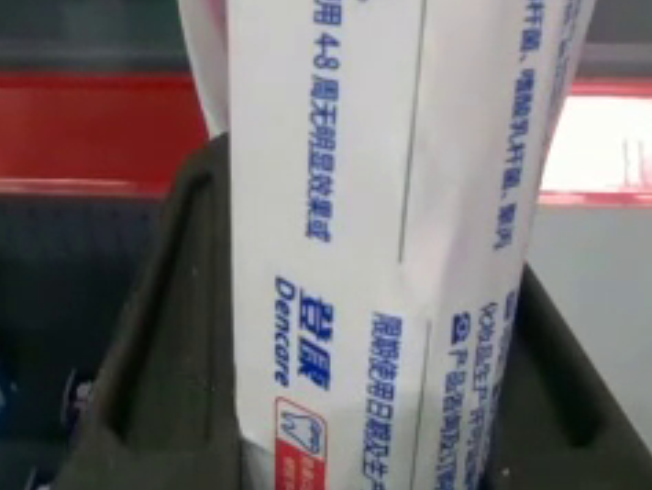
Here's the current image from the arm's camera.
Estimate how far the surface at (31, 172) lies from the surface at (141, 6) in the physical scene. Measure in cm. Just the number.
7.0
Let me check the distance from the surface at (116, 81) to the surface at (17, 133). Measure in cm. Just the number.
3.9
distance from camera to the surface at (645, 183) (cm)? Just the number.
29.6
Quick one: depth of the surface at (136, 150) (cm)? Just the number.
29.5
